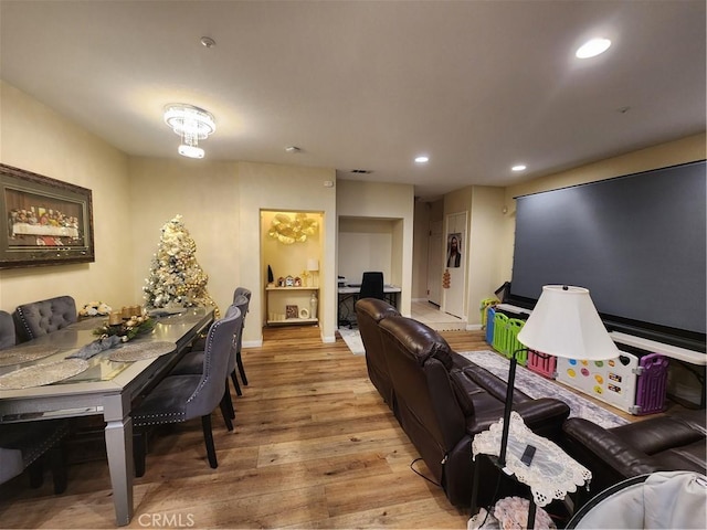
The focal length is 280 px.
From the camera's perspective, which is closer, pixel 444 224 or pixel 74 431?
pixel 74 431

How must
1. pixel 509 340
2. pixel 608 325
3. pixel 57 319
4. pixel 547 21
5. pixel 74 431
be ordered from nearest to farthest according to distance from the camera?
pixel 547 21
pixel 74 431
pixel 57 319
pixel 608 325
pixel 509 340

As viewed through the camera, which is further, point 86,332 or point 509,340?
point 509,340

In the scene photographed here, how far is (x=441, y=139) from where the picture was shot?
121 inches

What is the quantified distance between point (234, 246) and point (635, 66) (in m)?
4.40

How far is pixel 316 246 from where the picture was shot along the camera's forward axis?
5.55 m

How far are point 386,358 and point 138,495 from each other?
5.81 feet

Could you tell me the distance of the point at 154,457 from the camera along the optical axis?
2.05 meters

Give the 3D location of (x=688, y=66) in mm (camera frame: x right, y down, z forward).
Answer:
(2132, -1261, 1778)

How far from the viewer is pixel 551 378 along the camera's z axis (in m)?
3.45

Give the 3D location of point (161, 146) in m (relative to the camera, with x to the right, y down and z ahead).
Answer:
(-2.35, -1.46, 3.43)

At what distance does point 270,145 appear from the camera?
332cm

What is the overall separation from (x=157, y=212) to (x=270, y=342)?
8.24 ft

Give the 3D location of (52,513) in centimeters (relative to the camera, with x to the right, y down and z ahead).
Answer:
(-172, 143, 160)

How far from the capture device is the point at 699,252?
258 cm

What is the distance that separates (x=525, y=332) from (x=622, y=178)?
3263 mm

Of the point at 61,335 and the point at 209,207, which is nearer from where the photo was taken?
the point at 61,335

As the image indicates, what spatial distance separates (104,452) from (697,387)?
17.7 feet

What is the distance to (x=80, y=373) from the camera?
1535mm

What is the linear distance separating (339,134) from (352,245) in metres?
3.23

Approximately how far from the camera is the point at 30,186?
2.28 metres

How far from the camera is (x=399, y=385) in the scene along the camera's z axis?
6.49 ft

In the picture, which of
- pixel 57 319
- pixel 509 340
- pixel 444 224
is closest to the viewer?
pixel 57 319
